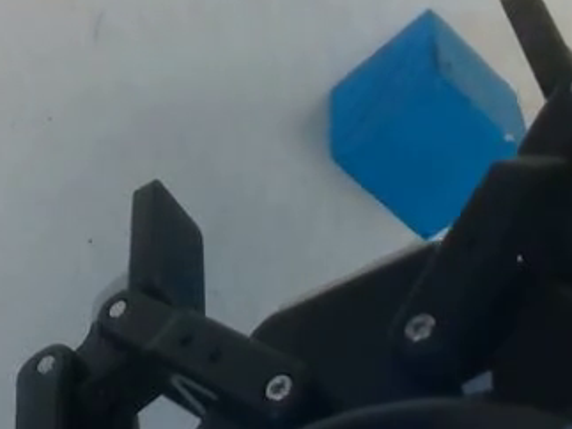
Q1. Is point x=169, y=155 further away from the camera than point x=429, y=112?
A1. yes

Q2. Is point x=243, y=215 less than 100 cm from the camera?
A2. yes

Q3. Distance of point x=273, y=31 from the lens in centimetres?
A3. 39.7 cm

